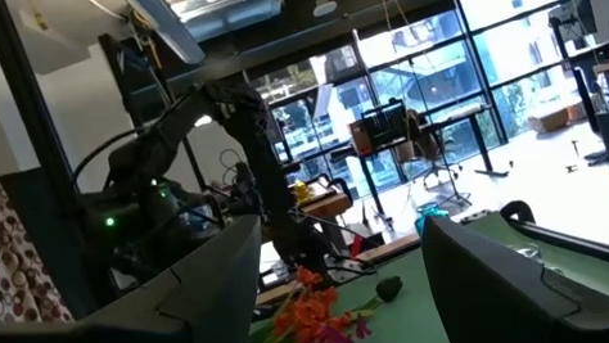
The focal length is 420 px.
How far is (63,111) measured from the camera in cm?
360.3

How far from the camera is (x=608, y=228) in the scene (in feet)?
7.977

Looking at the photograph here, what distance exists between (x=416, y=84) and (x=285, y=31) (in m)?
1.582

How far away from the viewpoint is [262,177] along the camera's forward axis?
748 mm

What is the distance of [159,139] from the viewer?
562 millimetres

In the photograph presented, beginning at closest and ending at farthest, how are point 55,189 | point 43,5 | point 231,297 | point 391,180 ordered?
point 231,297, point 55,189, point 43,5, point 391,180

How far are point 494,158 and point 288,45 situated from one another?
8.589 ft

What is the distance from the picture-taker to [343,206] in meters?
1.819

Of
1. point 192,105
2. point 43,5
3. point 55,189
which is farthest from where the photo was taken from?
point 43,5

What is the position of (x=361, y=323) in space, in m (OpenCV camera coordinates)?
(0.084, 0.221, 0.612)

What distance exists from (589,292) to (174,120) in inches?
23.03

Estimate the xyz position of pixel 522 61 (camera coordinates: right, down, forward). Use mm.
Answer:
(2401, -1219, 4522)

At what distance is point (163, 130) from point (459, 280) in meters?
0.540

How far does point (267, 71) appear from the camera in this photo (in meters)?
4.718

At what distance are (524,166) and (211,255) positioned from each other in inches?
189.82

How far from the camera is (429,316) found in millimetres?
581

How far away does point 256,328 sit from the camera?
740 mm

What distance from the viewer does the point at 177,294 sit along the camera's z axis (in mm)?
65

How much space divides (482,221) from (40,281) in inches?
146.65

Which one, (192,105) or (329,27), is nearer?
(192,105)

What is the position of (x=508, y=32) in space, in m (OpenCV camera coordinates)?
(2.242, -1.528, 4.514)

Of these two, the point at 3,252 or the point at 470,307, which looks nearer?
the point at 470,307

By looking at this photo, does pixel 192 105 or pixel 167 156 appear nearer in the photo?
pixel 167 156
